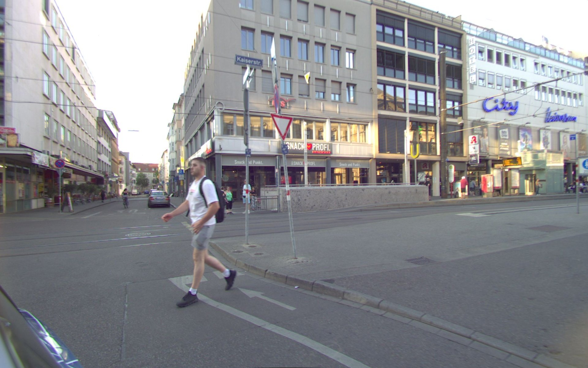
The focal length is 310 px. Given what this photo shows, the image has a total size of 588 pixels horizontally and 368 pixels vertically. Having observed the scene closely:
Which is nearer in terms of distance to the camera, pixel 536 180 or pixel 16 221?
pixel 16 221

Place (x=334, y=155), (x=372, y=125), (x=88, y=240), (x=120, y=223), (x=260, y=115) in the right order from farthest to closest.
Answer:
1. (x=372, y=125)
2. (x=334, y=155)
3. (x=120, y=223)
4. (x=88, y=240)
5. (x=260, y=115)

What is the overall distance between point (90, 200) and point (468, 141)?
4474 cm

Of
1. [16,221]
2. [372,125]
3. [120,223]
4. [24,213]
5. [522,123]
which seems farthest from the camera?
[522,123]

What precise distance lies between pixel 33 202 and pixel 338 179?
2748cm

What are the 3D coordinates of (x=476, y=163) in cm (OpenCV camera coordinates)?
(2088, -211, 3416)

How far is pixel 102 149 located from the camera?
53.8 meters

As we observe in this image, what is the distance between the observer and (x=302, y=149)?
26.0 m

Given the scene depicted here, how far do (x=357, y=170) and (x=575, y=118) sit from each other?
124 ft

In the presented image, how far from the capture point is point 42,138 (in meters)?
23.1

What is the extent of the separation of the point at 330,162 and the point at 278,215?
40.2 feet

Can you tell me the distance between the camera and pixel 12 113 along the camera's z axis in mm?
18128

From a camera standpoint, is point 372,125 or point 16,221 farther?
point 372,125

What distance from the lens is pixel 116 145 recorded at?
7651 centimetres

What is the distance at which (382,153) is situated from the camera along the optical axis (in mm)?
30140

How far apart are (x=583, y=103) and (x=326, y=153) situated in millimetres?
47212

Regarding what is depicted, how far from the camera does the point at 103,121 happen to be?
47928mm

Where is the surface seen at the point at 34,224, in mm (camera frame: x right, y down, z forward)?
(-12095, 1925, 14478)

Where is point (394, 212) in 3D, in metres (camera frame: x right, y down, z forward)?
(5.97, 1.62, 17.29)

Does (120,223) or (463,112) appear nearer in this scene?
(120,223)

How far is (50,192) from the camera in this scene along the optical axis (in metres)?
25.7

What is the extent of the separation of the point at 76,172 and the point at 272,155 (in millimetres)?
22321

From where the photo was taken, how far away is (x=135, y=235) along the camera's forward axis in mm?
10608
